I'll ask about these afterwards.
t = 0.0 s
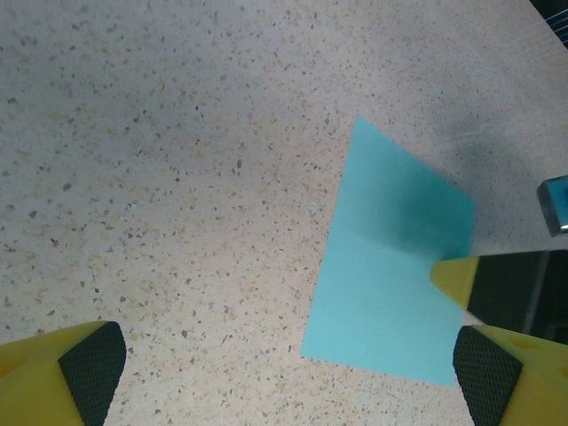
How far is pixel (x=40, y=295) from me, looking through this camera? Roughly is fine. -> Along the camera's viewing axis, pixel (x=40, y=295) is 0.16 metres out.
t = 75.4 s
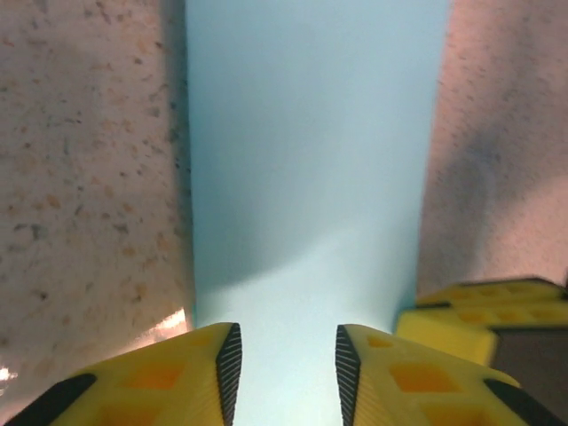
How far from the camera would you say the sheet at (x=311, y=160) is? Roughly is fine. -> The range from the camera to the sheet at (x=311, y=160) is 0.11 metres.
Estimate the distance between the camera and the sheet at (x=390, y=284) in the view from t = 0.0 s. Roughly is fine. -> Seen from the camera, the sheet at (x=390, y=284) in the view from t = 0.0 s lies at a depth of 0.29 metres.
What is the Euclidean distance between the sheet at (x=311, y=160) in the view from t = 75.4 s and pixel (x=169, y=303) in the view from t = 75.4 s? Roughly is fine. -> The straight-line distance between the sheet at (x=311, y=160) in the view from t = 75.4 s and pixel (x=169, y=303) in the view from t = 75.4 s is 0.06 metres.
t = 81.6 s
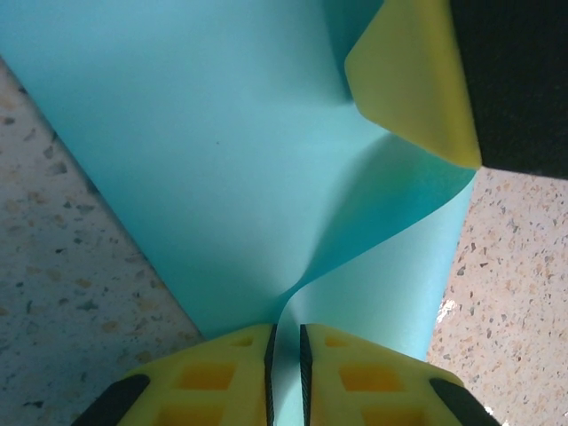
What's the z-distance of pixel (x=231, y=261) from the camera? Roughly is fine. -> Pixel (x=231, y=261) appears at a camera distance of 0.09 metres.
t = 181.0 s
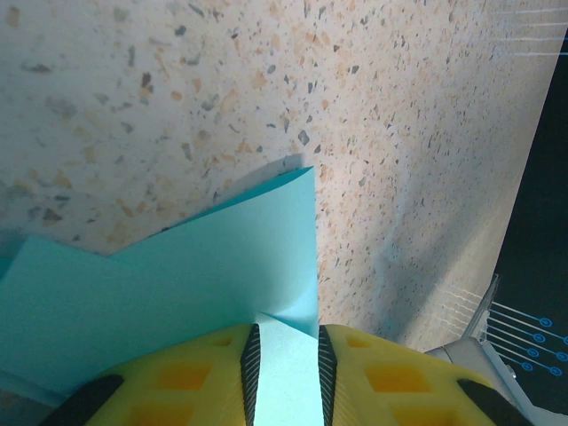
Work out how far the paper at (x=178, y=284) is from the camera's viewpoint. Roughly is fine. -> The paper at (x=178, y=284) has a depth from the camera of 0.07 metres.
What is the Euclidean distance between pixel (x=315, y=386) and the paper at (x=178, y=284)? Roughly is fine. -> The distance separating pixel (x=315, y=386) and the paper at (x=178, y=284) is roughly 0.09 metres.
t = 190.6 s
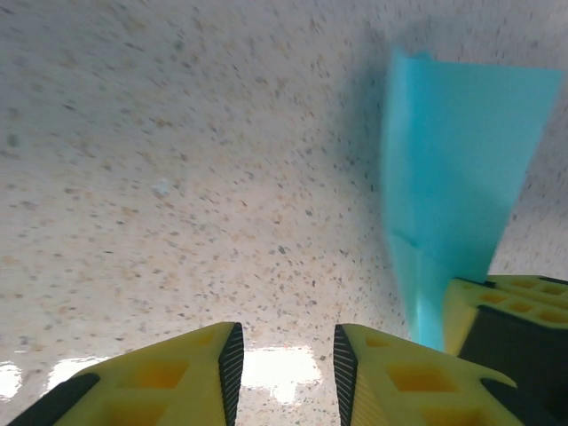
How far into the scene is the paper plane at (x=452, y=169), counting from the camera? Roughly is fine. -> The depth of the paper plane at (x=452, y=169) is 0.17 metres.
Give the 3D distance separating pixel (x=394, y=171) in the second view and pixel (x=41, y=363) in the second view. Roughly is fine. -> The Euclidean distance from pixel (x=394, y=171) in the second view to pixel (x=41, y=363) in the second view measures 0.13 metres.
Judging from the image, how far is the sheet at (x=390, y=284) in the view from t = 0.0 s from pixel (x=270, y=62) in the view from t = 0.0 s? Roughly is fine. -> As the crow flies, the sheet at (x=390, y=284) in the view from t = 0.0 s to pixel (x=270, y=62) in the view from t = 0.0 s is 0.20 metres.
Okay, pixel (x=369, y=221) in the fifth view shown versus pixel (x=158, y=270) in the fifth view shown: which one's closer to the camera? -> Of pixel (x=369, y=221) in the fifth view shown and pixel (x=158, y=270) in the fifth view shown, nearest the camera position is pixel (x=158, y=270) in the fifth view shown.
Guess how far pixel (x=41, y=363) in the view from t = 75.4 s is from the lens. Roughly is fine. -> The estimated depth of pixel (x=41, y=363) in the view from t = 75.4 s from the camera is 0.08 metres.
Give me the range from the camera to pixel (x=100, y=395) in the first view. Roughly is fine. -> The z-distance from the camera to pixel (x=100, y=395) in the first view is 0.08 metres.
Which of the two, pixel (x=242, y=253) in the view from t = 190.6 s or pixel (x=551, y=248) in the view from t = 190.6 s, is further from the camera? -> Between pixel (x=551, y=248) in the view from t = 190.6 s and pixel (x=242, y=253) in the view from t = 190.6 s, the one that lies farther from the camera is pixel (x=551, y=248) in the view from t = 190.6 s.
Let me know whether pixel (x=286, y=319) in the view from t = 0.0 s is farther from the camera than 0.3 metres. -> No
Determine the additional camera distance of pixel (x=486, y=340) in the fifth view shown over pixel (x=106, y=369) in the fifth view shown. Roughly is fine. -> From the viewpoint, pixel (x=486, y=340) in the fifth view shown is farther than pixel (x=106, y=369) in the fifth view shown by approximately 0.07 metres.
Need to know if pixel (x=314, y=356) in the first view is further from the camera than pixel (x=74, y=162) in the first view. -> Yes
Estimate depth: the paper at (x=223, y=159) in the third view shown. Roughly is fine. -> The depth of the paper at (x=223, y=159) in the third view shown is 0.08 metres.
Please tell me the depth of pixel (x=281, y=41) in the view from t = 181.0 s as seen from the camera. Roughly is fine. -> Pixel (x=281, y=41) in the view from t = 181.0 s lies at roughly 0.08 metres from the camera.
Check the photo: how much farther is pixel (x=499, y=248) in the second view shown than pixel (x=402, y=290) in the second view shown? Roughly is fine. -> The additional distance from the camera to pixel (x=499, y=248) in the second view shown, beyond pixel (x=402, y=290) in the second view shown, is 0.08 metres.
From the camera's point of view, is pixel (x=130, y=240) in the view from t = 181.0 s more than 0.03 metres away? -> Yes
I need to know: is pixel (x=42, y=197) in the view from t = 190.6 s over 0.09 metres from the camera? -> Yes
